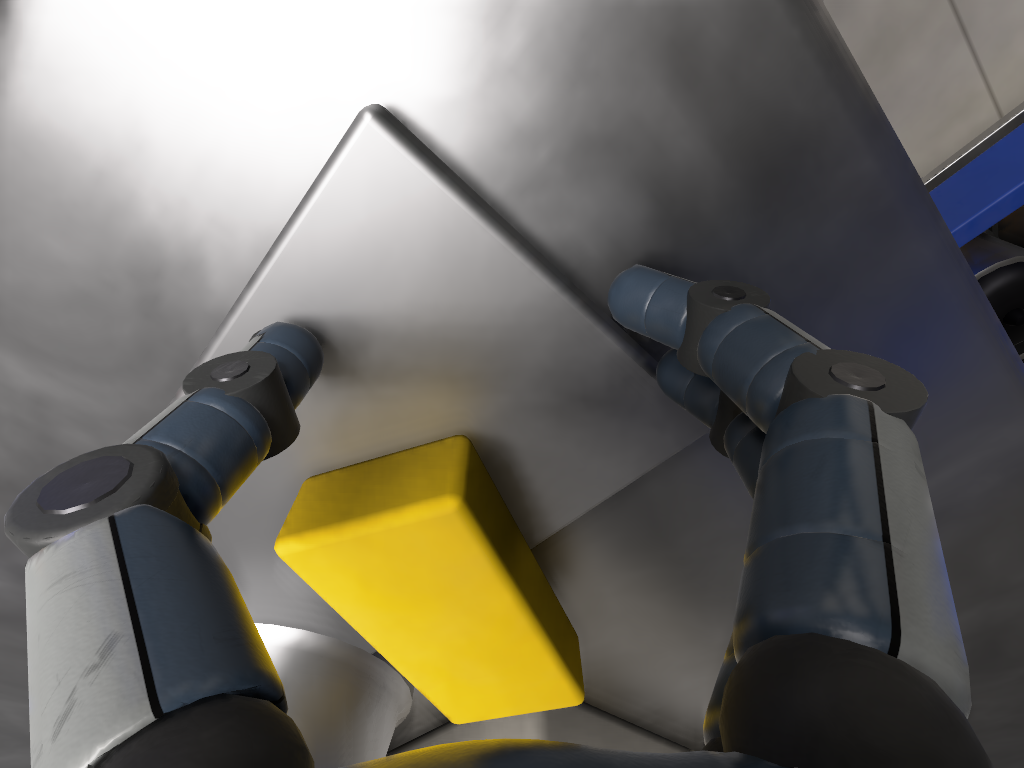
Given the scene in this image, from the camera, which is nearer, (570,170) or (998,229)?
(570,170)

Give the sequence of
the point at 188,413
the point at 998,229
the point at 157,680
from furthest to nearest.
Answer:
the point at 998,229 → the point at 188,413 → the point at 157,680

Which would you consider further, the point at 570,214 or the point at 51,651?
the point at 570,214

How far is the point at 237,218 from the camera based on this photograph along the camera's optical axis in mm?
124

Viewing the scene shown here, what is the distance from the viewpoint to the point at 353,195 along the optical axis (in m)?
0.11

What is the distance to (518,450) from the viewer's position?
0.15 meters

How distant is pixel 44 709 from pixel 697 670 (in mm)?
289

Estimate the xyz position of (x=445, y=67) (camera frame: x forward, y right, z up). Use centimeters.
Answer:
(10.5, -1.5, 7.0)

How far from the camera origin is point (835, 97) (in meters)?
0.11

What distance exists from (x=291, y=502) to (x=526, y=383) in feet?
0.31

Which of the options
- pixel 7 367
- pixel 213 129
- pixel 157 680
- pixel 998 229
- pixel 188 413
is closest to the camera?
pixel 157 680

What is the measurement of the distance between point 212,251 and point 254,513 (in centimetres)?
9.3

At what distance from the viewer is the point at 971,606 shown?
0.747 feet

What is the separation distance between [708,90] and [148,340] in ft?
0.55

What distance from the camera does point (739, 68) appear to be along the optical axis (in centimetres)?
10.6

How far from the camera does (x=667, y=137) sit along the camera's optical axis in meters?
0.11

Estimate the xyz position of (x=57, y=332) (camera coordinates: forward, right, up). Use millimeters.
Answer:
(143, -135, 15)

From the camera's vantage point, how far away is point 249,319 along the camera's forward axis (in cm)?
12.7

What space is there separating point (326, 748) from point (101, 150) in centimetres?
22.8

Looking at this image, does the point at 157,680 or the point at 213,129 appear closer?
the point at 157,680

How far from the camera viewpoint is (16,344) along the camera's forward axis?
0.14 meters

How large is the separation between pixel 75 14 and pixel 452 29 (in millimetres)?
78

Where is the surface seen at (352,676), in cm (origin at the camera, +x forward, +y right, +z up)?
(22.2, -7.4, -13.5)
